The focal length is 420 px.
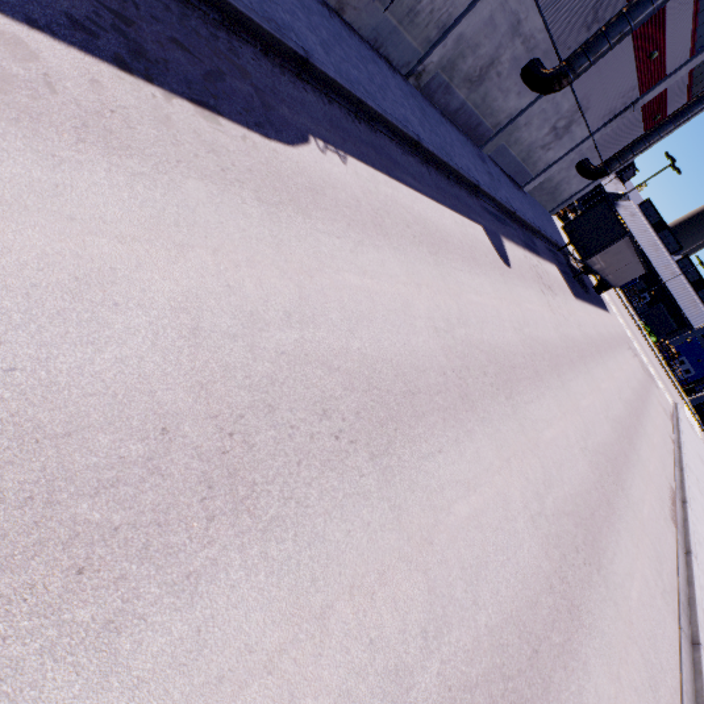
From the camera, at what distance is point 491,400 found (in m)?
8.21

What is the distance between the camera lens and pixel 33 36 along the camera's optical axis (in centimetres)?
448

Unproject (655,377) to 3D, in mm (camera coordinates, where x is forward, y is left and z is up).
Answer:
(39353, -29579, -2462)

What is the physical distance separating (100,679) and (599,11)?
25325 millimetres

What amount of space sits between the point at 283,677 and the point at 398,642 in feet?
4.28

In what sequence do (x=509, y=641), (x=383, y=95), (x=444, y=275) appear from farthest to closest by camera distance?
(x=383, y=95)
(x=444, y=275)
(x=509, y=641)

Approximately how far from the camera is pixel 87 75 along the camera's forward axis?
474 centimetres

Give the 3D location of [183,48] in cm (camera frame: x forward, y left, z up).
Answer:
(644, 244, 443)

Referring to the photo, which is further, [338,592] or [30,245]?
[338,592]

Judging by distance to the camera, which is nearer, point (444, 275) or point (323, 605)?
point (323, 605)

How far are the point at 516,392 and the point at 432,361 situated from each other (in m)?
3.36

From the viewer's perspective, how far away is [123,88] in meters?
5.04

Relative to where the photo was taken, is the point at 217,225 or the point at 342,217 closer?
the point at 217,225

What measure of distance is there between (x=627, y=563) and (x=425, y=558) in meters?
7.54

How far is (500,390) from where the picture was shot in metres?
8.83

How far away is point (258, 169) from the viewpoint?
6.27m

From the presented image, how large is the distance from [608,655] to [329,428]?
21.0 feet

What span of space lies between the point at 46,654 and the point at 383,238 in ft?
24.5

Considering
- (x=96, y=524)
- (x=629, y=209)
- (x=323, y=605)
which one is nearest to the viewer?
(x=96, y=524)

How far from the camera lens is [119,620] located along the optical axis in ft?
8.46

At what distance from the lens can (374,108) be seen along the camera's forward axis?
37.3 feet

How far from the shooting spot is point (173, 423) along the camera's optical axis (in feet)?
11.3

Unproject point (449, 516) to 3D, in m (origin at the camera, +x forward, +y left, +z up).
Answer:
(5.39, -1.29, -2.16)
